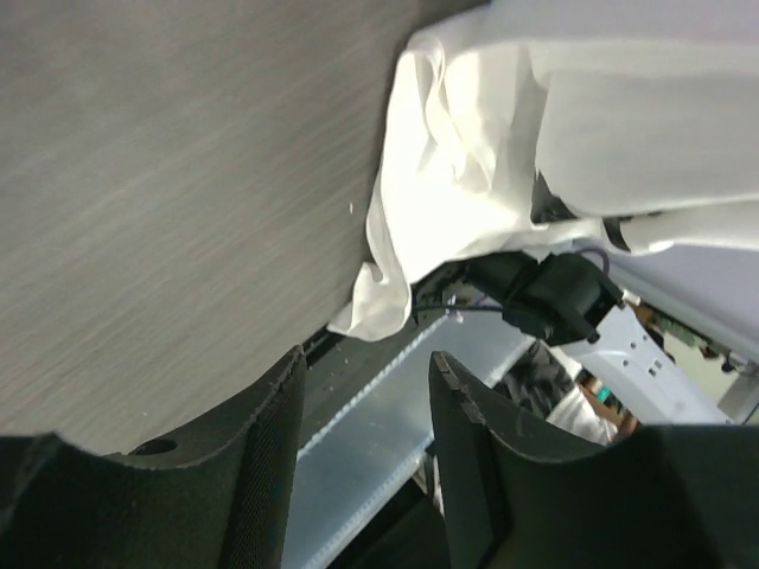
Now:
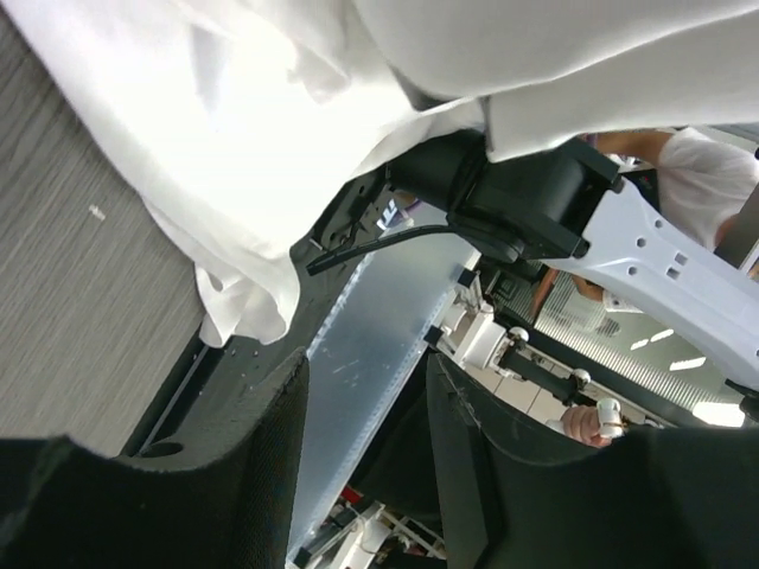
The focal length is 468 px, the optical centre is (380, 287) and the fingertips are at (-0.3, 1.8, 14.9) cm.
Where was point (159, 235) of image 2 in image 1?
[362, 235]
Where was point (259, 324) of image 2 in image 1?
[374, 325]
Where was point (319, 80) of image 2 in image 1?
[470, 185]
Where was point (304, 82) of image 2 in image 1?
[461, 184]
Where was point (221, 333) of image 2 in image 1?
[352, 322]
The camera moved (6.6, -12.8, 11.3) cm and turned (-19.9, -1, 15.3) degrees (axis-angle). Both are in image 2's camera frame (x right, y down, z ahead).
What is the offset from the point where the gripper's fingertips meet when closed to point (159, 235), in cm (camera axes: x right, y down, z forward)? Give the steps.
Same point in image 1: (362, 235)
Lens distortion: small
Corrected for the turn = (362, 235) rotated by (19.9, 1, -15.3) degrees = (331, 65)
Parallax in x = 331 - 159 = 172 px
Pixels from centre = 331 - 380 = -49 px
Depth = (focal length · move right - pixels from centre · move ahead) / parallax = (468 · 6.6 - (-49) · 11.3) / 172 = (3088.8 - (-553.7)) / 172 = 3642.5 / 172 = 21.2 cm
Right of the camera = (x - centre x) · depth / focal length = (159 - 380) · 21.2 / 468 = -10.0 cm
Down from the camera = (y - centre y) · depth / focal length = (235 - 287) · 21.2 / 468 = -2.4 cm
From the fingertips = (right, down, depth) - fingertips = (-10.0, -2.4, 21.2) - (-0.3, 1.8, 14.9) = (-9.7, -4.2, 6.3) cm
Between the fingers? no
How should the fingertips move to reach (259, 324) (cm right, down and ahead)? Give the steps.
Same point in image 1: (374, 325)
Lens distortion: small
Corrected for the turn = (374, 325) rotated by (19.9, 1, -15.3) degrees = (370, 160)
Parallax in y = 160 - 324 = -164 px
Pixels from centre = 160 - 287 = -127 px
Depth = (focal length · move down - pixels from centre · move ahead) / parallax = (468 · (-12.8) - (-127) · 11.3) / (-164) = (-5990.4 - (-1435.1)) / (-164) = -4555.3 / (-164) = 27.8 cm
Right of the camera = (x - centre x) · depth / focal length = (259 - 380) · 27.8 / 468 = -7.2 cm
Down from the camera = (y - centre y) · depth / focal length = (324 - 287) · 27.8 / 468 = 2.2 cm
From the fingertips = (right, down, depth) - fingertips = (-7.2, 2.2, 27.8) - (-0.3, 1.8, 14.9) = (-6.9, 0.4, 12.9) cm
Between the fingers? no
